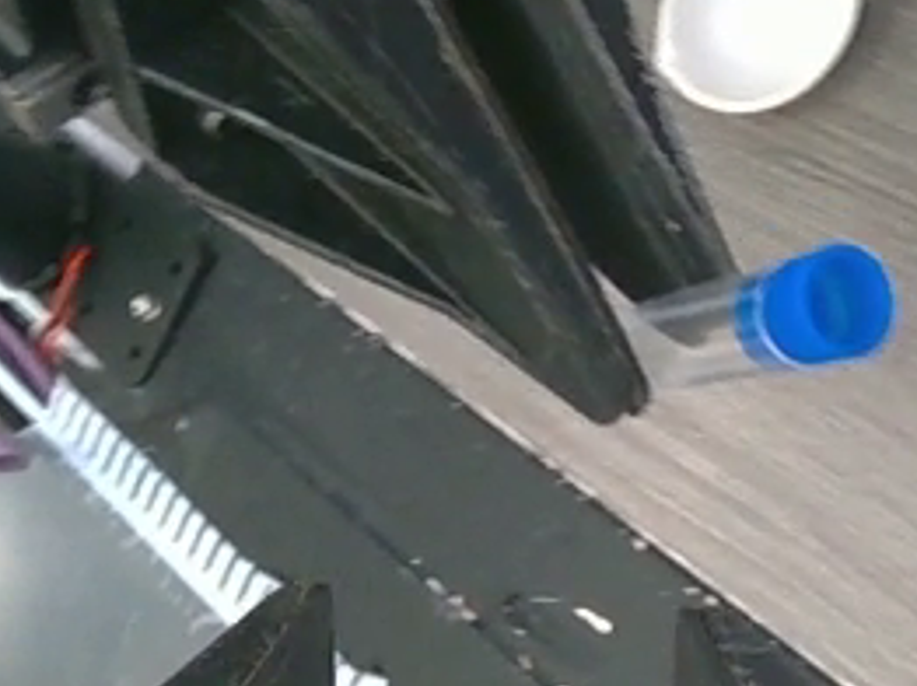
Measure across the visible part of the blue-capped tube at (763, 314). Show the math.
True span ~ 1.2 cm
Opposite edges: (751, 273), (781, 370)
Span in the image = sqrt((781 - 751)**2 + (370 - 273)**2) = 102 px
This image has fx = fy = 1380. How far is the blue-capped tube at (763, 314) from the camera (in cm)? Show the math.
Depth = focal length * true span / span in the image = 1380 * 1.2 / 102 = 16.2 cm
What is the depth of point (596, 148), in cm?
17.9
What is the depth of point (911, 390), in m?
0.395
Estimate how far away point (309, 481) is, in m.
0.521
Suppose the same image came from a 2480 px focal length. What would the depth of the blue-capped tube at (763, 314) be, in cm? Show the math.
Depth = focal length * true span / span in the image = 2480 * 1.2 / 102 = 29.2 cm
